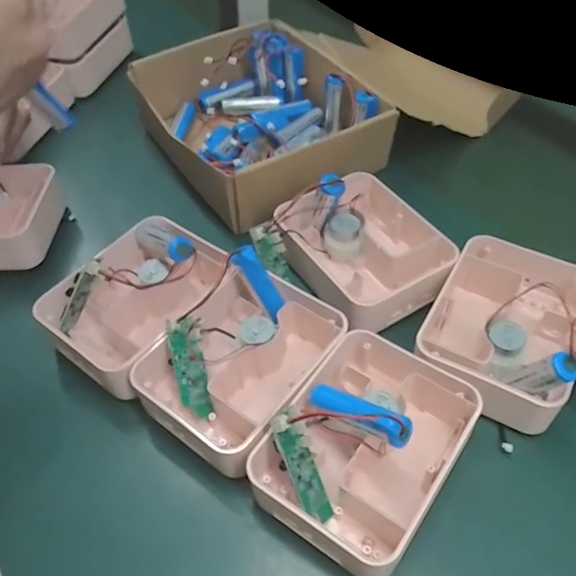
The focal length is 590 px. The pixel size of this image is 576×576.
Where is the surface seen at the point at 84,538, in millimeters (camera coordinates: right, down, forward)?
(-135, 166, 389)

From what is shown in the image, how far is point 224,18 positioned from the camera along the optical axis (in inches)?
25.75

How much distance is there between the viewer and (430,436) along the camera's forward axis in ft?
1.269

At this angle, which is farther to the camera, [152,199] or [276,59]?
[152,199]

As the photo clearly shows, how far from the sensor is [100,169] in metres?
0.665

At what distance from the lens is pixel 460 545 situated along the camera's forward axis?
34.7 cm

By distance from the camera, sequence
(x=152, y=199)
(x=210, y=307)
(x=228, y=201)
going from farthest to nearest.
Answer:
(x=152, y=199) → (x=228, y=201) → (x=210, y=307)

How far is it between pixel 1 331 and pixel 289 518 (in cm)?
26.9

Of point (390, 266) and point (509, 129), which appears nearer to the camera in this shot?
point (390, 266)

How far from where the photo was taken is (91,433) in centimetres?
41.3

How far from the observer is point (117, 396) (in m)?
0.412

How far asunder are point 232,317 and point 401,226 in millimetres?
158

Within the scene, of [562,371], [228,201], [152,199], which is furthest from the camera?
[152,199]

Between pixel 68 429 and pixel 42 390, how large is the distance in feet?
0.124

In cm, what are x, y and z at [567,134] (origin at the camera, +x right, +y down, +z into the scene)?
(30.4, -16.7, 63.8)

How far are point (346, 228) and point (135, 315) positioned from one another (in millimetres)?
178

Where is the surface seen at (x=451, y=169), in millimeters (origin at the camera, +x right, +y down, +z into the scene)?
(163, -119, 586)

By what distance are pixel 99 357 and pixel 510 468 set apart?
29.2 centimetres

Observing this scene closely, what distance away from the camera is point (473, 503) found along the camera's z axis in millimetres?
362

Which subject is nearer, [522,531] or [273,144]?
[522,531]

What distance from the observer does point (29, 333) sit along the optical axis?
450 mm

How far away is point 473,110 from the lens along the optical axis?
25.09 inches

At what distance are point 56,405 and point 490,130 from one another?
503 mm
